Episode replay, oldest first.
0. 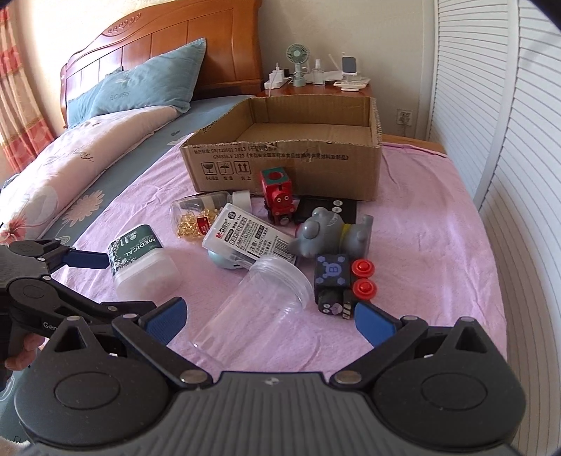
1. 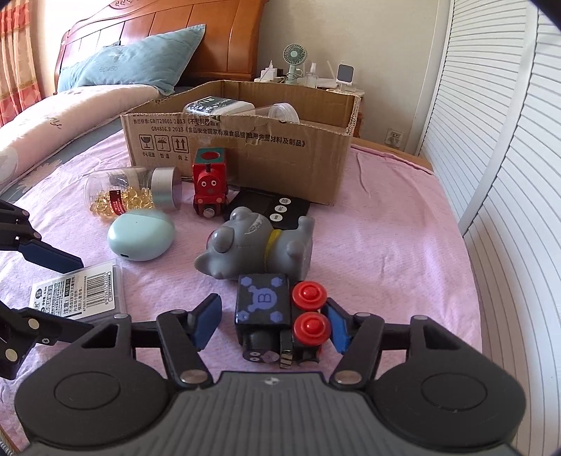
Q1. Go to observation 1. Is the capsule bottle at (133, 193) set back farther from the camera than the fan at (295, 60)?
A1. Nope.

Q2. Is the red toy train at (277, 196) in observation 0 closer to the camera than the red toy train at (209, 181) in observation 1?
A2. Nope.

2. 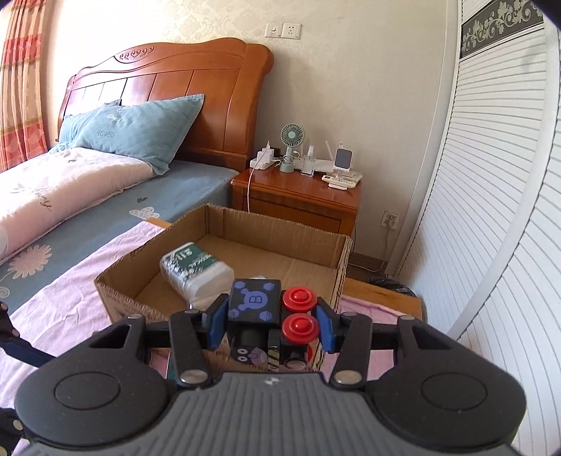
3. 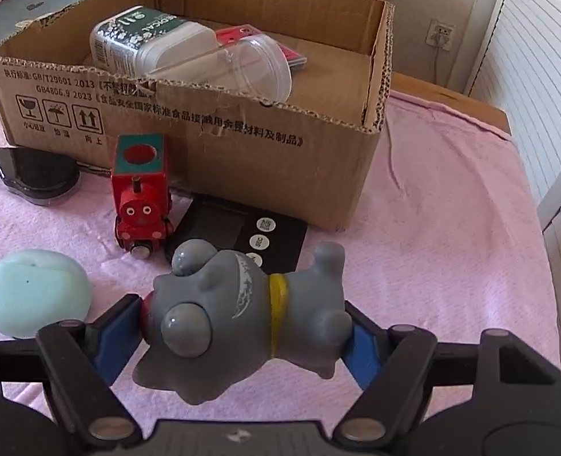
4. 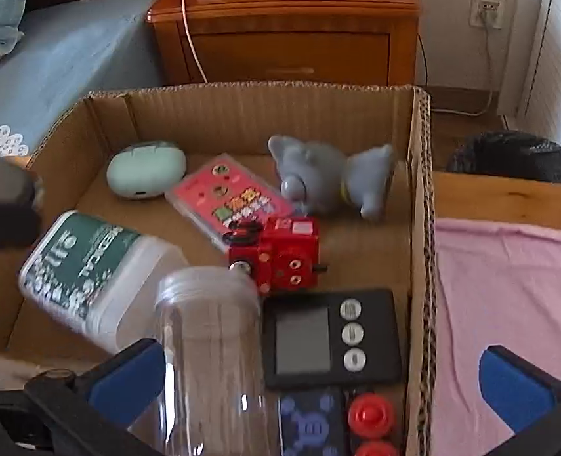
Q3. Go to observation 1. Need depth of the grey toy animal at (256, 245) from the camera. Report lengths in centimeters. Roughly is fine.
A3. About 16 centimeters.

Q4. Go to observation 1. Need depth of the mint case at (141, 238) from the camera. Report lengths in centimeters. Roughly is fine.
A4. About 18 centimeters.

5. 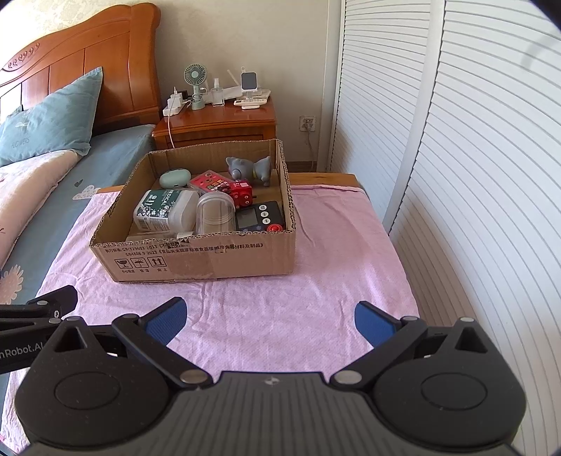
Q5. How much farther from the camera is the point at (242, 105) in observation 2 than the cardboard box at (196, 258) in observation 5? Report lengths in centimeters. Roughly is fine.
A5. 72 centimeters.

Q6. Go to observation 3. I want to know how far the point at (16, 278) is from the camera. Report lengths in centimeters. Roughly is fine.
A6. About 18 centimeters.

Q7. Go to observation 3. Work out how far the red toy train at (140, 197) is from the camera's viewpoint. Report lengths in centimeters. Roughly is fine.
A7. About 20 centimeters.

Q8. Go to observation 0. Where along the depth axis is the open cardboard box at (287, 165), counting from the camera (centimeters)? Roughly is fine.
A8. About 30 centimeters.

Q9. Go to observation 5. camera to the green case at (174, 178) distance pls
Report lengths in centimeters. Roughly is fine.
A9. About 43 centimeters.

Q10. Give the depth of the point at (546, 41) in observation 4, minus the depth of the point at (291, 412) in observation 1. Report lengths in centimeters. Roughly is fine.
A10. 94 centimeters.

